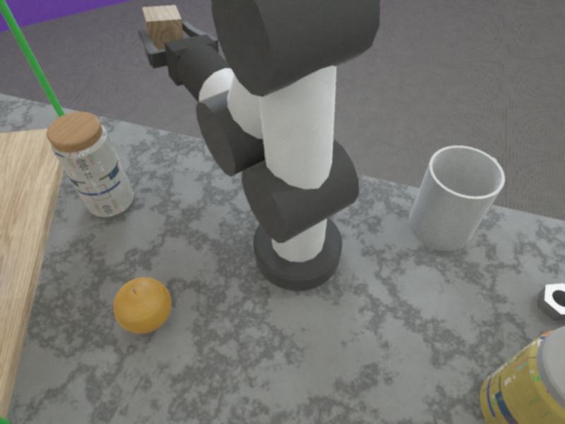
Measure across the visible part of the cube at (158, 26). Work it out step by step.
Actual span: about 5.0 cm
Edges: (146, 29), (181, 23)
Span in pixels = sqrt((181 - 146)^2 + (29 - 23)^2) = 36 px
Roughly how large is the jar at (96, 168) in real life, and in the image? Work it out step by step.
Actual span: about 15.2 cm
Edges: (63, 115), (122, 210)
Span in pixels = sqrt((122 - 63)^2 + (210 - 115)^2) = 112 px
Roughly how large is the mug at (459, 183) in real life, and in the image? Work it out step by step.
Actual span: about 14.2 cm
Edges: (424, 243), (480, 150)
Span in pixels = sqrt((480 - 424)^2 + (243 - 150)^2) = 109 px
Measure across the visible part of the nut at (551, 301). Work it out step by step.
Actual span: about 4.1 cm
Edges: (551, 285), (551, 319)
Span in pixels = 319 - 285 = 34 px
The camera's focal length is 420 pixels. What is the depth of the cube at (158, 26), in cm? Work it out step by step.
Distance = focal length * actual span / span in pixels = 420 * 5.0 / 36 = 58.3 cm
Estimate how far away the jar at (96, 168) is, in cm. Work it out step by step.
Distance = focal length * actual span / span in pixels = 420 * 15.2 / 112 = 57.0 cm
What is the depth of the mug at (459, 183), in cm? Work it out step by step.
Distance = focal length * actual span / span in pixels = 420 * 14.2 / 109 = 54.7 cm
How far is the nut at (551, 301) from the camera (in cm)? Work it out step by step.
Distance = focal length * actual span / span in pixels = 420 * 4.1 / 34 = 50.6 cm
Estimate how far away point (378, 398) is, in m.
0.463
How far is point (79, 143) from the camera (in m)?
0.509
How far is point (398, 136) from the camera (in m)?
2.076
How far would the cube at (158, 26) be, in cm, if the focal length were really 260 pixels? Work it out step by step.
Distance = focal length * actual span / span in pixels = 260 * 5.0 / 36 = 36.1 cm
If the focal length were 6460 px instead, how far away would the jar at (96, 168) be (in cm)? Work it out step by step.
Distance = focal length * actual span / span in pixels = 6460 * 15.2 / 112 = 876.7 cm
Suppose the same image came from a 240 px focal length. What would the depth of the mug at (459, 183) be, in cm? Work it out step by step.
Distance = focal length * actual span / span in pixels = 240 * 14.2 / 109 = 31.3 cm
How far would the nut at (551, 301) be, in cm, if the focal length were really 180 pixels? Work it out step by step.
Distance = focal length * actual span / span in pixels = 180 * 4.1 / 34 = 21.7 cm
